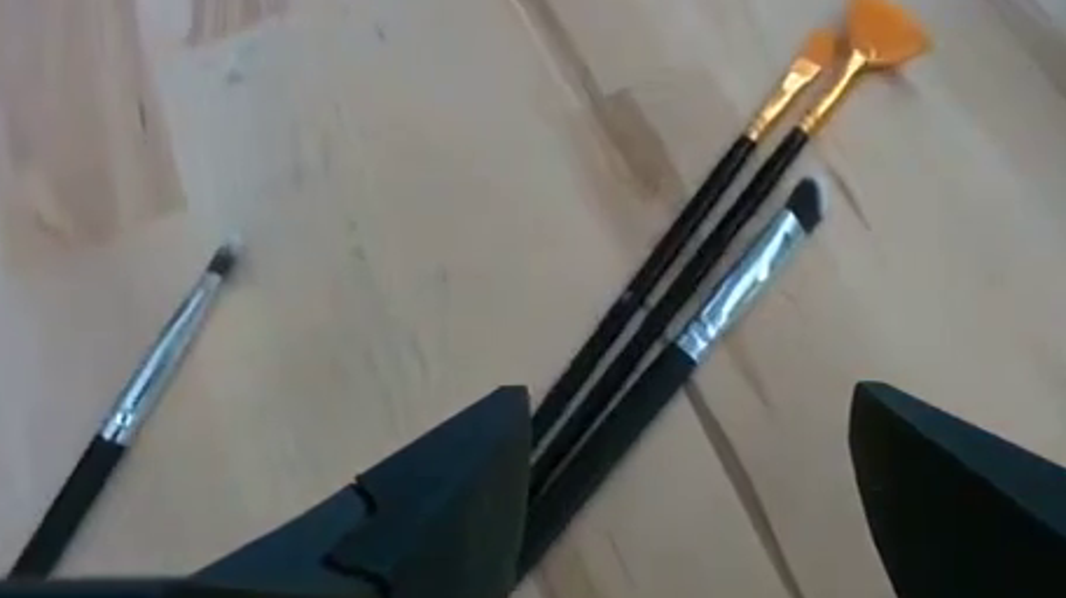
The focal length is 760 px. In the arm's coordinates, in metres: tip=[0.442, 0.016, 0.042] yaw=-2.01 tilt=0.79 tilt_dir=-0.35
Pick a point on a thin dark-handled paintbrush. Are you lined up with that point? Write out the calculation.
Thin dark-handled paintbrush: at (576, 482)
Spot straight below the gripper: (709, 485)
Offset right in the picture ≈ -0.026 m
Offset up in the picture ≈ 0.000 m
Picture right, in the arm's axes = (cos(yaw), sin(yaw)) = (cos(-2.01), sin(-2.01)) = (-0.425, -0.905)
Picture up, in the arm's axes = (-sin(yaw), cos(yaw)) = (0.905, -0.425)
Move = offset right × picture right + offset up × picture up = -0.026 × (-0.425, -0.905) + 0.000 × (0.905, -0.425) = (0.011, 0.024) m
Goal = tip + move = (0.442, 0.016) + (0.011, 0.024) = (0.453, 0.040) m
Distance to move = √(0.011² + 0.024²) = 0.026 m
Lined up (within 0.02 m)? 0.026 ≥ 0.02, so no
